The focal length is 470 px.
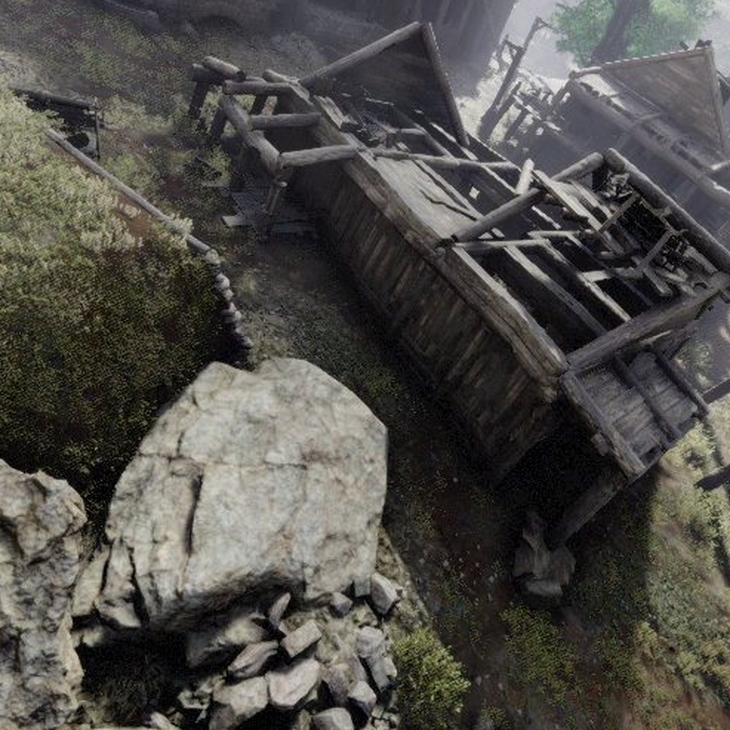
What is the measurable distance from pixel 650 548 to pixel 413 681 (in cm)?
788

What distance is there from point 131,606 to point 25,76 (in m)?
17.3

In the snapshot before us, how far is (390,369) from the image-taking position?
13.3 metres

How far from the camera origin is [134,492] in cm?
875

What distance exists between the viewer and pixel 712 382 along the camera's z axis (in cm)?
2025

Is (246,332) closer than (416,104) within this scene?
Yes

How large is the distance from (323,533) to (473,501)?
435 cm

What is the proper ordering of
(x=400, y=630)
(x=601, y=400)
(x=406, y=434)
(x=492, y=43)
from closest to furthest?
(x=400, y=630) → (x=601, y=400) → (x=406, y=434) → (x=492, y=43)

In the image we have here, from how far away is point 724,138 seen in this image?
22000 millimetres

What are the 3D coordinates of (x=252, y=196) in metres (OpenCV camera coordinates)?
(-3.84, -5.85, 16.21)

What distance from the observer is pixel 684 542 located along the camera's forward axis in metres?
13.6

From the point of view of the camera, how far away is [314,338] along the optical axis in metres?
13.3

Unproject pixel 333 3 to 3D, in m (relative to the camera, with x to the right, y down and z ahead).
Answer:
(-1.82, -21.55, 27.11)

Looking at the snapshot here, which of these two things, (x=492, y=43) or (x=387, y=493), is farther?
(x=492, y=43)

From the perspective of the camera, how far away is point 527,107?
86.2 feet

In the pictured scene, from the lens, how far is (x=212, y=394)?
10329 millimetres

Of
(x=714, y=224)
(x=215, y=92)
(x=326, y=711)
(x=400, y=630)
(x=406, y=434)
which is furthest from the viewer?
(x=714, y=224)

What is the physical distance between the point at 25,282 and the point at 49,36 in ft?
50.5

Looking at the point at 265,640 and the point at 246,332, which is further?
the point at 246,332

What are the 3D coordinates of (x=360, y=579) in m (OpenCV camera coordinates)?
(-0.06, 4.04, 9.25)

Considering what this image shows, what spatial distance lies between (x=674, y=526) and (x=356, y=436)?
10.4 metres

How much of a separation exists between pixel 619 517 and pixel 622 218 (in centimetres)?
816

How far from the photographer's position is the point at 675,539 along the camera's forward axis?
13.6 metres
